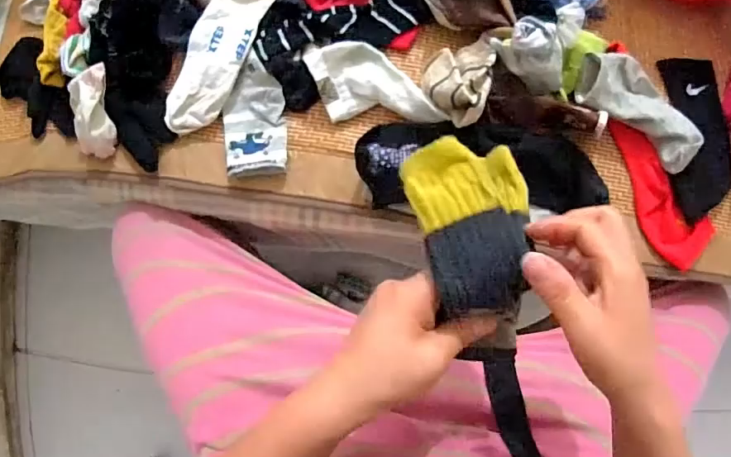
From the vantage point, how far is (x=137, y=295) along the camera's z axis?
0.496 meters

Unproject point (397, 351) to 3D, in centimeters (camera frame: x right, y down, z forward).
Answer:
(1.9, 7.4, 29.9)

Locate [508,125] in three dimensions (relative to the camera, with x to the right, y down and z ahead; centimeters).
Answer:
(14.2, -10.7, 49.9)

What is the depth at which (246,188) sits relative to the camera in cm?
51.3

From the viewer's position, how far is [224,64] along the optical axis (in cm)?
49.7

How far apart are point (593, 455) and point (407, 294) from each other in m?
0.263

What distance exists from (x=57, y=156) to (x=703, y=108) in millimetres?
748

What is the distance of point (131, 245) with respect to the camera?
0.519 m

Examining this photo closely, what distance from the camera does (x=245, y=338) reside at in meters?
0.472

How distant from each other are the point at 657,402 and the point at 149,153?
1.684ft

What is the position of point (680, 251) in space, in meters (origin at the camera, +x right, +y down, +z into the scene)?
(0.332, 0.016, 0.467)

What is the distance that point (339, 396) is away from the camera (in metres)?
0.302

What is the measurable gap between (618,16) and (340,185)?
0.385 meters

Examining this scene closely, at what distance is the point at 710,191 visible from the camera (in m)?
0.467

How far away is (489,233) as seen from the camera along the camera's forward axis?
12.21 inches

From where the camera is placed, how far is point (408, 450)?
36.3 cm
